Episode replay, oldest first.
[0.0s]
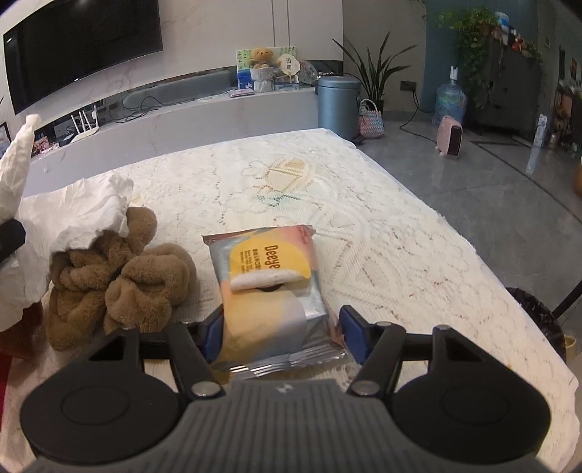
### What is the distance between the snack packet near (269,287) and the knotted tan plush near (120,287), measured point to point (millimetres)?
91

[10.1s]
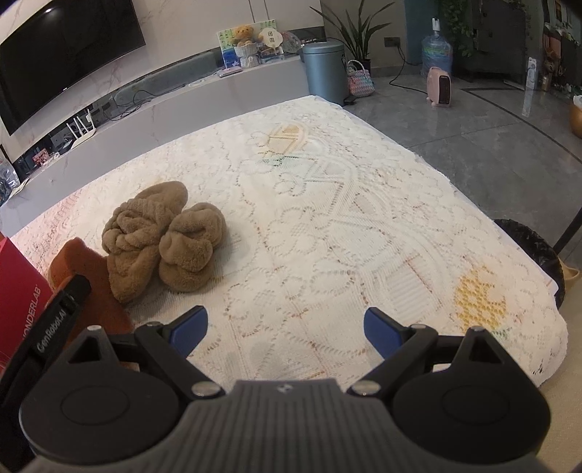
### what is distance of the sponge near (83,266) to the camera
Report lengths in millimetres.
172

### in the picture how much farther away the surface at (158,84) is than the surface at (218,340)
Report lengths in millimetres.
1155

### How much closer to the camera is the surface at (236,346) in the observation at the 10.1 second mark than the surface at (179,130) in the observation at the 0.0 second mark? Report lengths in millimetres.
1134

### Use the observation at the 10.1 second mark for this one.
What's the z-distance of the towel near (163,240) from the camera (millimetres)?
199

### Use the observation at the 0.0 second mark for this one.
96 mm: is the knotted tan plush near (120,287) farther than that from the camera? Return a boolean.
true

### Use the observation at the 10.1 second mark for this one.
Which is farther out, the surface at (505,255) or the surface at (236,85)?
surface at (236,85)

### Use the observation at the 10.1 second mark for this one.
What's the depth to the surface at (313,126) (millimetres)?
379

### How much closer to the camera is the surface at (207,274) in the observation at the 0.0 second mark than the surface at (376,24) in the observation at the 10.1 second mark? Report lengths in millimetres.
1209

